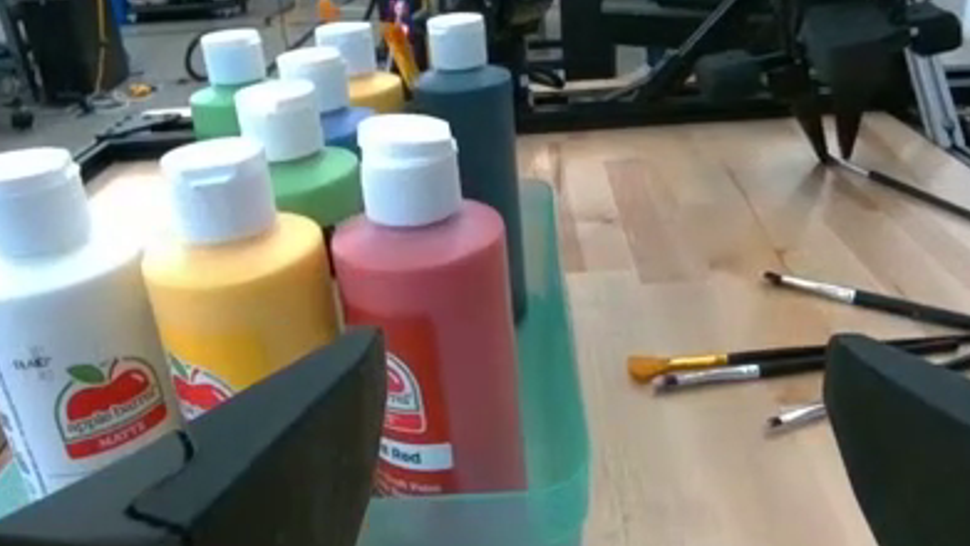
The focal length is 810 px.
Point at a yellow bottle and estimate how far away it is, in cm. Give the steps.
Location: (239, 266)
Opposite edges: (150, 292), (322, 243)
Apparent size = √((322 − 150)² + (292 − 243)²) = 179 px
True size ≈ 4.9 cm
Depth = focal length × true size / apparent size = 810 × 4.9 / 179 = 22.2 cm
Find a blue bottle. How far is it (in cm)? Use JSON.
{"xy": [465, 88], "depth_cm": 39.8}
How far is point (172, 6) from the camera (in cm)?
444.0
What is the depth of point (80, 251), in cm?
23.4
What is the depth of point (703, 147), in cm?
71.9
